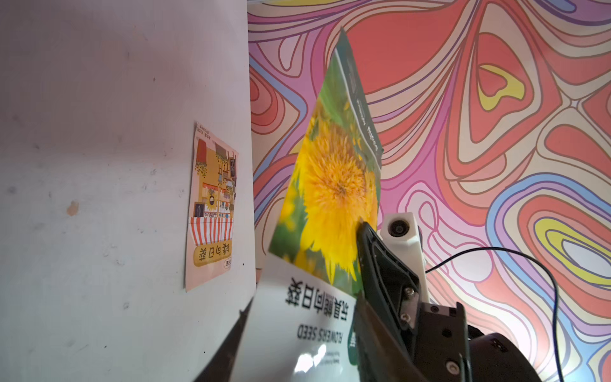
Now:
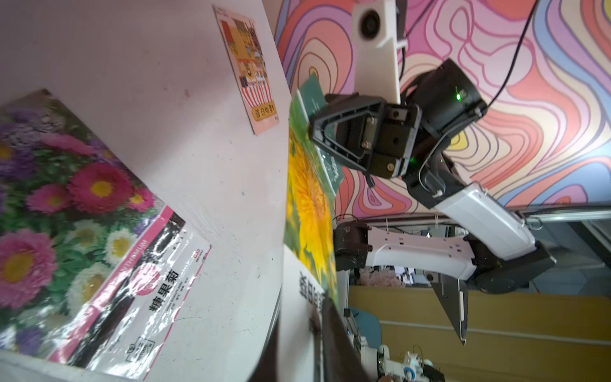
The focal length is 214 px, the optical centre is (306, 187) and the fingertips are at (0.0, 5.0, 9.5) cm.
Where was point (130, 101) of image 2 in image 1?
out of view
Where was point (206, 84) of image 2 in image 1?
[123, 200]
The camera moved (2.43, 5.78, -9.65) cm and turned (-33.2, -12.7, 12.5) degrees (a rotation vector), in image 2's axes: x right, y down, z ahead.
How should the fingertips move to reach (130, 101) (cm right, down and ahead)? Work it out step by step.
Same point in image 1: out of view, so can't triangulate
Estimated depth ~ 17.9 cm
Right of the camera ~ -14.8 cm
Down from the camera ~ -6.8 cm
Offset = (right, down, depth) - fingertips = (-14.8, -6.8, 17.9) - (0.0, 5.0, 9.5) = (-14.8, -11.8, 8.4) cm
Between the fingers? no
